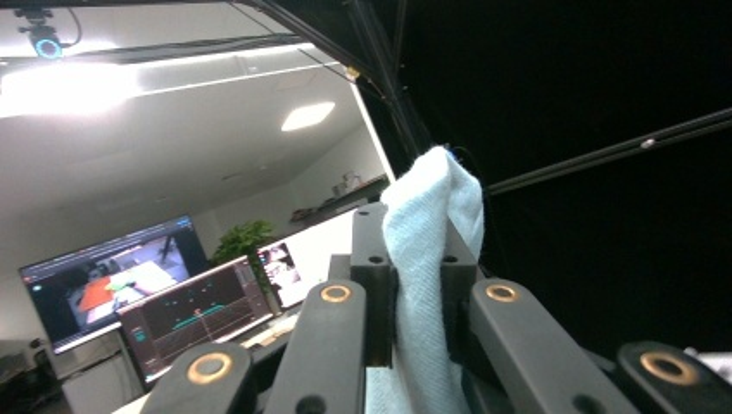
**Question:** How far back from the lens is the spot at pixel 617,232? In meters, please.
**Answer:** 1.124 m

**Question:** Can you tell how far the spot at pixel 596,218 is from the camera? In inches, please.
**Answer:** 45.5 in

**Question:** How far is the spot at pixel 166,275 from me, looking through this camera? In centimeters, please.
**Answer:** 450.4 cm

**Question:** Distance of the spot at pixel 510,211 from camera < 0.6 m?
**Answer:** no

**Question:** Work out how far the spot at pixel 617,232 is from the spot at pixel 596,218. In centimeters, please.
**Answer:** 6.8 cm

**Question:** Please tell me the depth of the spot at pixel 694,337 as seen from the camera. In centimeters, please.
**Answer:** 106.5 cm

